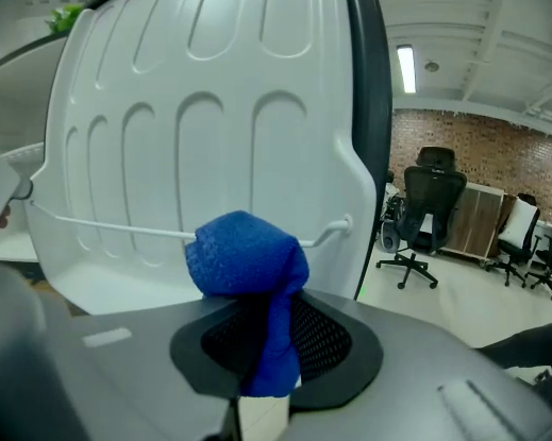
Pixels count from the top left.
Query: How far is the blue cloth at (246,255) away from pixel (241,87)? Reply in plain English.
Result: I'd say 11.2 cm.
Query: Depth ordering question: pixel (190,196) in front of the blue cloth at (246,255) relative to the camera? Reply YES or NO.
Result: NO
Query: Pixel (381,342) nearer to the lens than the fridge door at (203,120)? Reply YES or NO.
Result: YES
